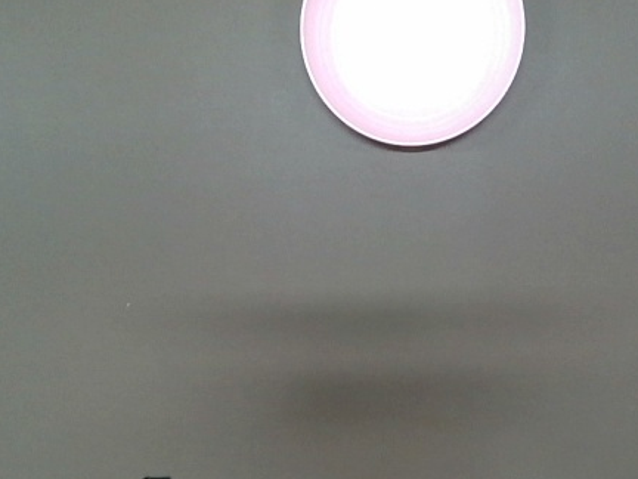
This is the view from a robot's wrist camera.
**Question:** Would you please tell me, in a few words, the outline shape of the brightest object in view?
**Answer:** Round, like a circle

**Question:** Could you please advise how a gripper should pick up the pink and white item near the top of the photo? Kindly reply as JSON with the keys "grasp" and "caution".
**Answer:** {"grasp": "pinch the rim from one side", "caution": "close gently and keep it level while lifting"}

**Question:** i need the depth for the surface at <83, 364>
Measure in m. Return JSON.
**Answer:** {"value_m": 0.60}

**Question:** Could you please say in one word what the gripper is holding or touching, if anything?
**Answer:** Nothing

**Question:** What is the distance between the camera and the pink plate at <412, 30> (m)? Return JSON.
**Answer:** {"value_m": 0.52}

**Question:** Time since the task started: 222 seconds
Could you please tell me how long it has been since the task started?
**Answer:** It has been 222 seconds since the task started.

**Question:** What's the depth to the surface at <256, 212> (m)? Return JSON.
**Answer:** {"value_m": 0.57}

